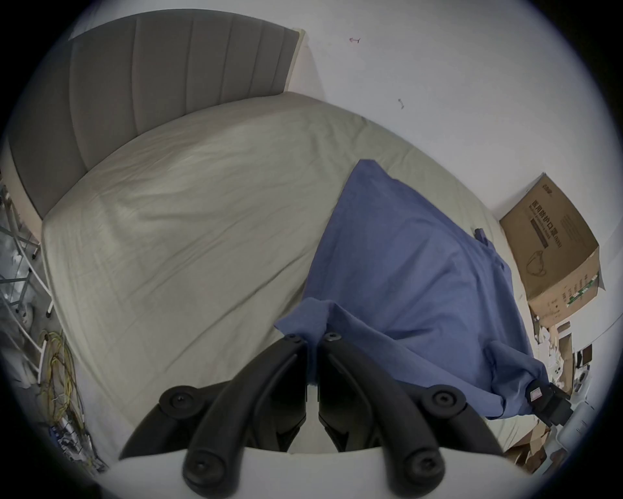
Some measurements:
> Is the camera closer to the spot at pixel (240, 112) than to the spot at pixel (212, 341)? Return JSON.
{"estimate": false}
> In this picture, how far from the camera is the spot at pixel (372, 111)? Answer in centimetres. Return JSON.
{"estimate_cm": 72.5}
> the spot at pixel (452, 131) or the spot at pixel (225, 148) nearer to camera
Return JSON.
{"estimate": "spot at pixel (225, 148)"}
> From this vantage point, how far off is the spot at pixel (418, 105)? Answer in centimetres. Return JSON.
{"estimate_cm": 60.6}
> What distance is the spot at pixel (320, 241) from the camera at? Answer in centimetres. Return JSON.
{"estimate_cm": 23.3}
